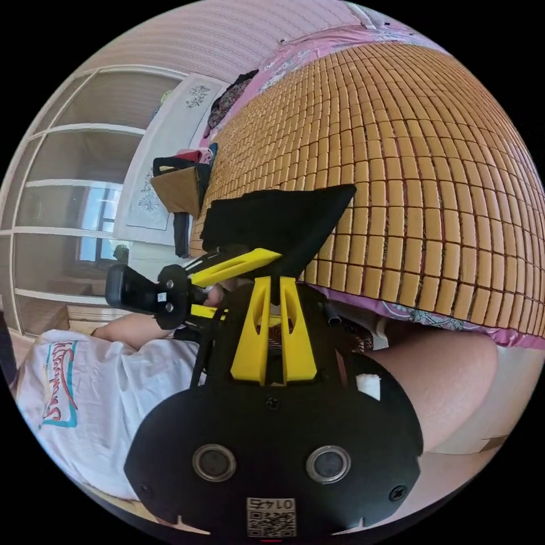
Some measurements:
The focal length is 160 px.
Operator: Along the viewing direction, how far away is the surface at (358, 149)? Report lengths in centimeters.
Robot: Approximately 17.3 centimeters
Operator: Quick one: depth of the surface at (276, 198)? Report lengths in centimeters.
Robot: Approximately 28.2 centimeters
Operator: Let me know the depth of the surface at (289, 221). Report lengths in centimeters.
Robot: Approximately 25.8 centimeters
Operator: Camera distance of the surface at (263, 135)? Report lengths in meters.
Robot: Approximately 0.360 meters
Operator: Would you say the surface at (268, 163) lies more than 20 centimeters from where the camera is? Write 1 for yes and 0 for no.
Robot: 1
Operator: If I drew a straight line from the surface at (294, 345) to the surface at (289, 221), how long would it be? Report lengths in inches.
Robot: Approximately 9.0 inches
